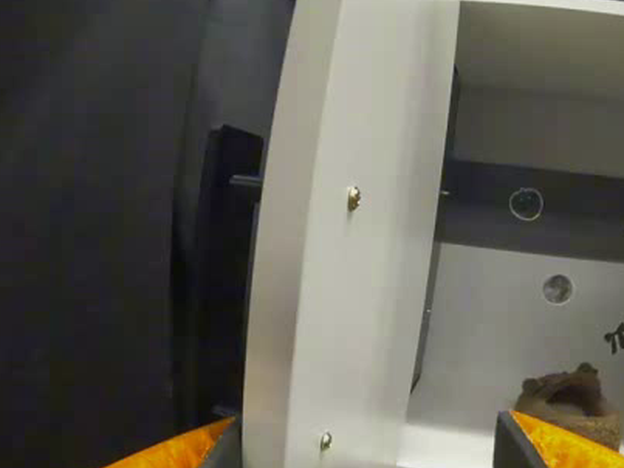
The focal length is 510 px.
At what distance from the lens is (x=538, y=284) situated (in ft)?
1.911

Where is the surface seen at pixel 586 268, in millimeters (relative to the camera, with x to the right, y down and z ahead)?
(348, 55, 563)

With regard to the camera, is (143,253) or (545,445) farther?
(143,253)

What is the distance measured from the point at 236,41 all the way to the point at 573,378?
84.2cm

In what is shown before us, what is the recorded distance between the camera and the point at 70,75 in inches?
28.84

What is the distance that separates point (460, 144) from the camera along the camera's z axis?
0.607 meters

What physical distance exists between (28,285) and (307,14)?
0.758 meters

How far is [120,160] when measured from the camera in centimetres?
79.9

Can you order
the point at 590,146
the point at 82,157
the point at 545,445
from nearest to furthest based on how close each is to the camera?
the point at 545,445, the point at 590,146, the point at 82,157

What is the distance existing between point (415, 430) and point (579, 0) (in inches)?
19.39

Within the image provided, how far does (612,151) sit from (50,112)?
85.1 centimetres

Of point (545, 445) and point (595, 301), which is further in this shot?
point (595, 301)

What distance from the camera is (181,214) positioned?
0.875 m

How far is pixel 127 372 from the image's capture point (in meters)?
0.807

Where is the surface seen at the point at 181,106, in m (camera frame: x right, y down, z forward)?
(-0.246, -0.261, 0.866)

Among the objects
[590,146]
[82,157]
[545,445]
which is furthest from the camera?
[82,157]

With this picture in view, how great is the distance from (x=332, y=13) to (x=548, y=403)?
1.492 ft

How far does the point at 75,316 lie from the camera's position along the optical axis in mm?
749

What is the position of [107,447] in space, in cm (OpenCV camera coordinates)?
(-38.5, 43.5, 77.1)

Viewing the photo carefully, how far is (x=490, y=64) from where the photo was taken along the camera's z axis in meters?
0.499

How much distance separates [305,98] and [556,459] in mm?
128

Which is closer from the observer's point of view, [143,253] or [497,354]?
[497,354]

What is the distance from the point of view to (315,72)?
0.382 feet
